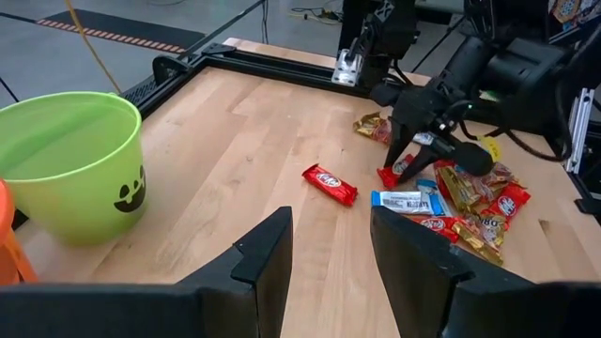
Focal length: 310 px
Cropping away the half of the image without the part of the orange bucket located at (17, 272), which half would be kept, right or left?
left
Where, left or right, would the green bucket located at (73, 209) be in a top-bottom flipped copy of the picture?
left
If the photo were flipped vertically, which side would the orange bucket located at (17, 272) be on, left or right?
left
